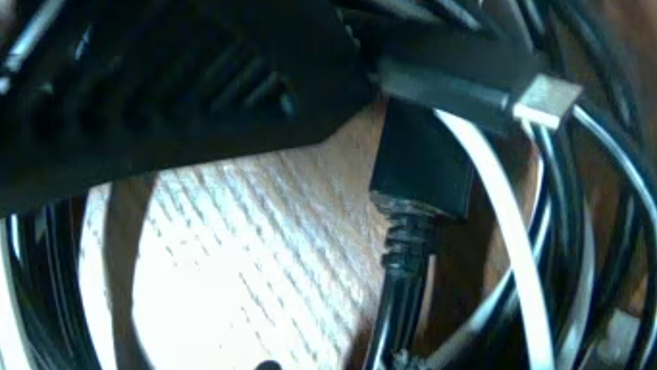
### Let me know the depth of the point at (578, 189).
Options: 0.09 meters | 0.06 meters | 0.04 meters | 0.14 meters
0.09 meters

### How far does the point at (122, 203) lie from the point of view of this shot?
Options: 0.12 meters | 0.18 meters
0.12 meters

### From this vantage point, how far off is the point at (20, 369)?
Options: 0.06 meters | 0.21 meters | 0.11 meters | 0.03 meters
0.11 meters

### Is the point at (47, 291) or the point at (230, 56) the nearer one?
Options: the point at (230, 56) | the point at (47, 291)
the point at (230, 56)

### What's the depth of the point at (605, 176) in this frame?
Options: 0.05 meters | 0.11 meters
0.11 meters

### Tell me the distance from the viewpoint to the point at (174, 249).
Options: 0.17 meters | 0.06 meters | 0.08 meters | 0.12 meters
0.12 meters

